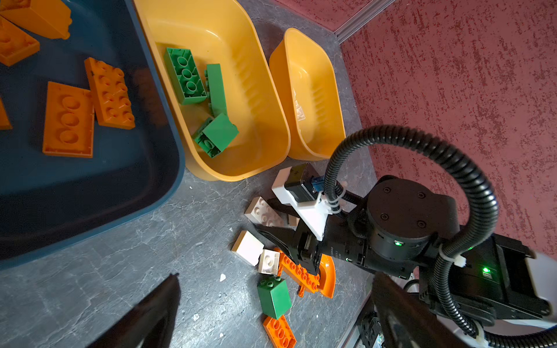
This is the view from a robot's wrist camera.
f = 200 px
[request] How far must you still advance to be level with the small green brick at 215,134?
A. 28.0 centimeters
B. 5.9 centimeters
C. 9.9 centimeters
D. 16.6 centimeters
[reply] D
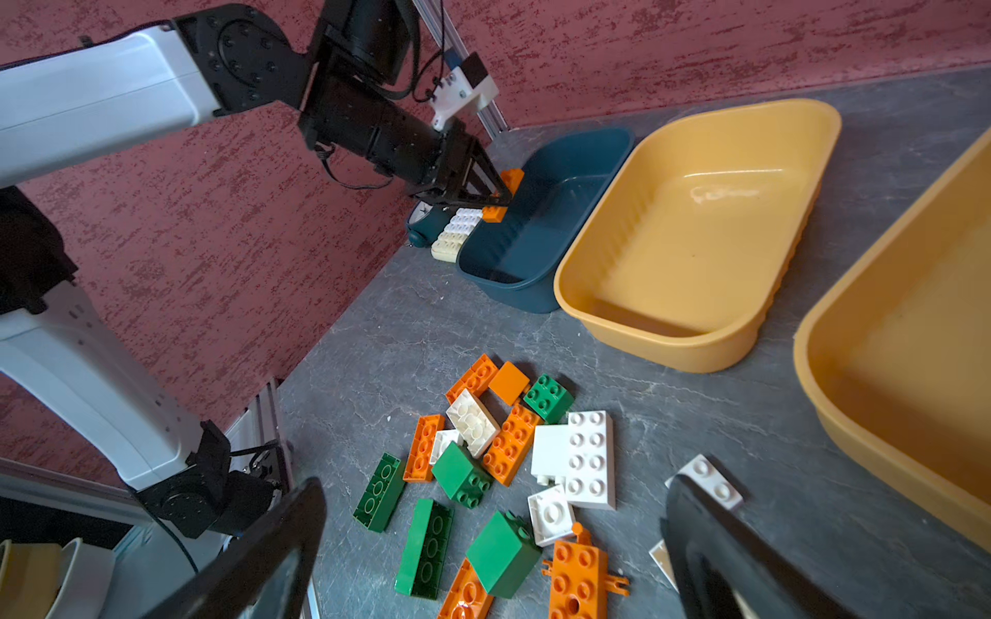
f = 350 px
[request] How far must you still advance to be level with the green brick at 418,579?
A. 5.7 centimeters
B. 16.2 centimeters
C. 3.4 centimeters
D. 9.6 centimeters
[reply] D
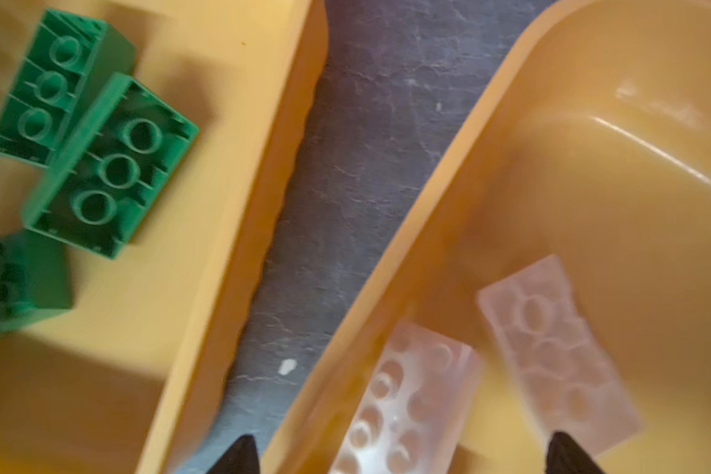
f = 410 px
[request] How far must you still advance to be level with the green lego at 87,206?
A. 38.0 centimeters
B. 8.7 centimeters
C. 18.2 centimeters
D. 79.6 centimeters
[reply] B
